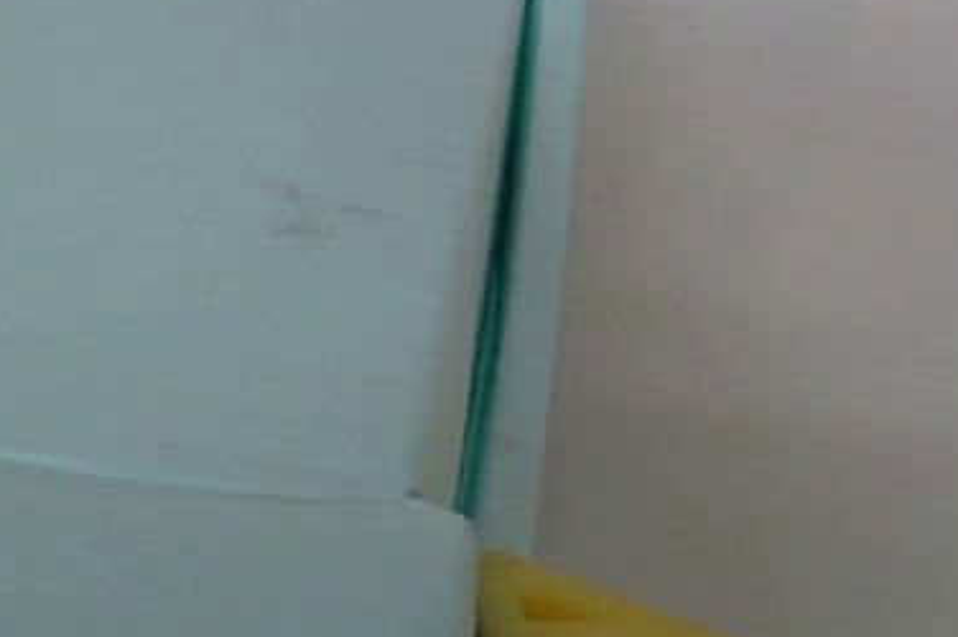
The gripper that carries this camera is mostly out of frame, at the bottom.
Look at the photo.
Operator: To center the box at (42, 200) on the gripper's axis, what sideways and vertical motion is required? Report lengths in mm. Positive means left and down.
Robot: 41, -30
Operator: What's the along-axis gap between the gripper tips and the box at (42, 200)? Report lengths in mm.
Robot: 26
